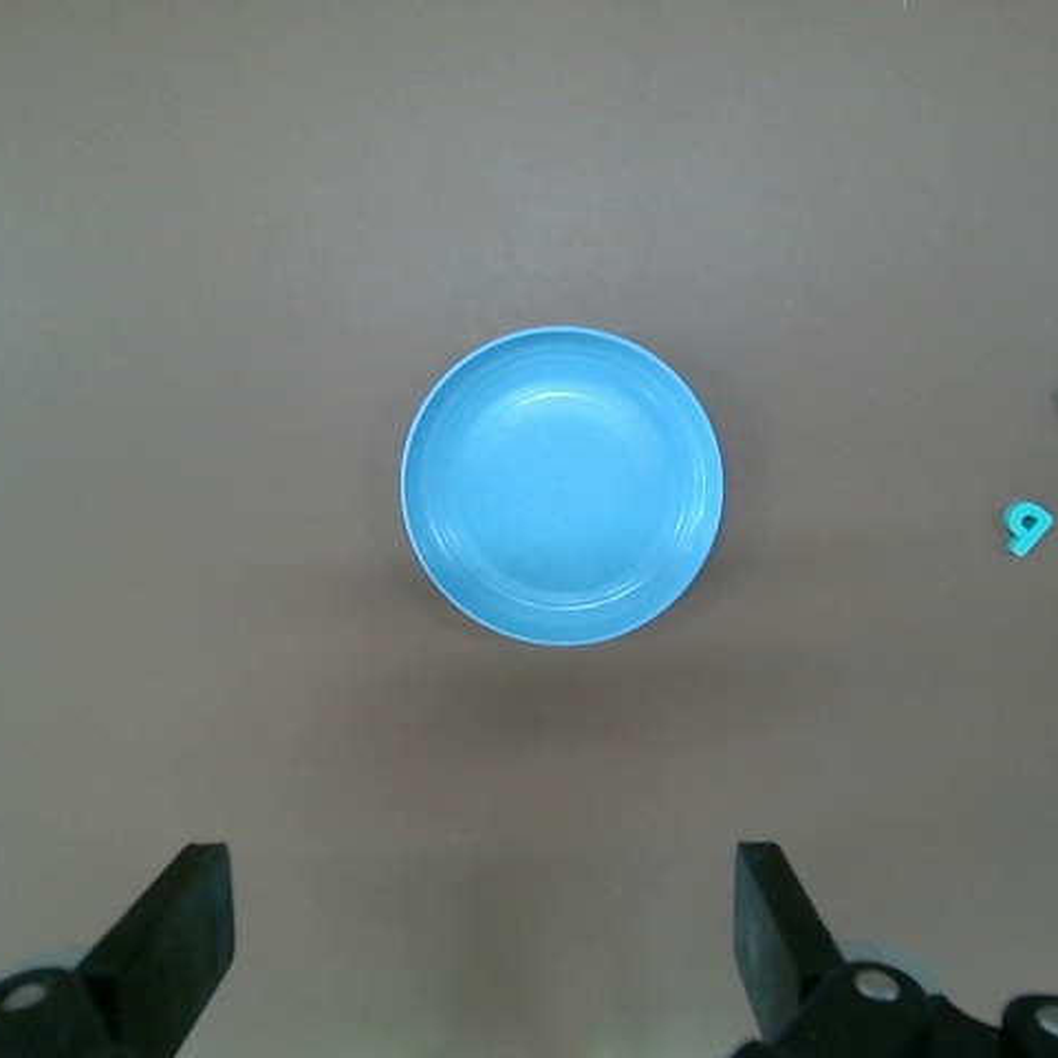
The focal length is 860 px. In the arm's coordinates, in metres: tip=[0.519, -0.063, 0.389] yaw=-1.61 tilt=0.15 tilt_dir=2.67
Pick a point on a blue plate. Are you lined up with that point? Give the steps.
Blue plate: pixel (565, 486)
Where the gripper would land: (563, 498)
Offset right in the picture ≈ 0.002 m
Offset up in the picture ≈ 0.007 m
Picture right, in the arm's axes = (cos(yaw), sin(yaw)) = (cos(-1.61), sin(-1.61)) = (-0.039, -0.999)
Picture up, in the arm's axes = (-sin(yaw), cos(yaw)) = (0.999, -0.039)
Move = offset right × picture right + offset up × picture up = 0.002 × (-0.039, -0.999) + 0.007 × (0.999, -0.039) = (0.007, -0.002) m
New position = tip + move = (0.519, -0.063) + (0.007, -0.002) = (0.526, -0.065) m
Length of the move = √(0.007² + (-0.002)²) = 0.007 m
Lined up (within 0.02 m)? 0.007 < 0.02, so yes
